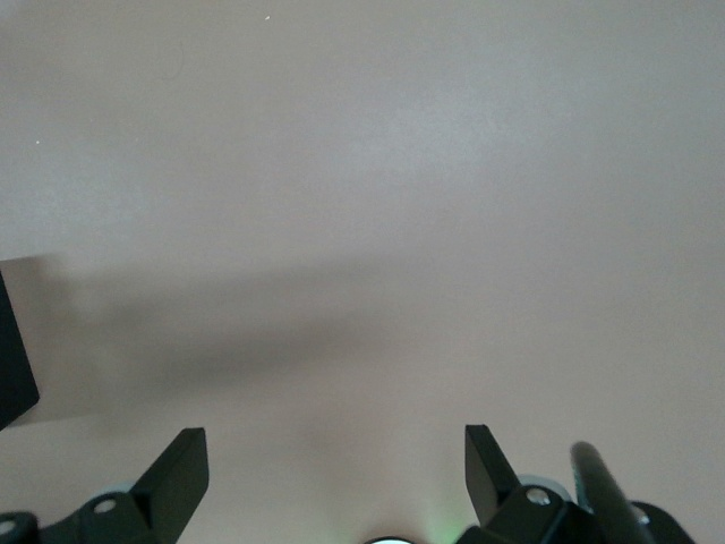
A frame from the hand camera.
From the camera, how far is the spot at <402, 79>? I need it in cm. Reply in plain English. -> Seen from the camera, the spot at <402, 79> lies at a depth of 56.7 centimetres.
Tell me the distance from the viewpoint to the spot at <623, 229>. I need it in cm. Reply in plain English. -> The z-distance from the camera to the spot at <623, 229> is 59.2 centimetres.
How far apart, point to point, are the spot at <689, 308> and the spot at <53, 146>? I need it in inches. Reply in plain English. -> The distance separating the spot at <689, 308> and the spot at <53, 146> is roughly 35.8 inches.
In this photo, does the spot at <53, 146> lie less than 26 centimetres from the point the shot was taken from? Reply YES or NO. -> NO.
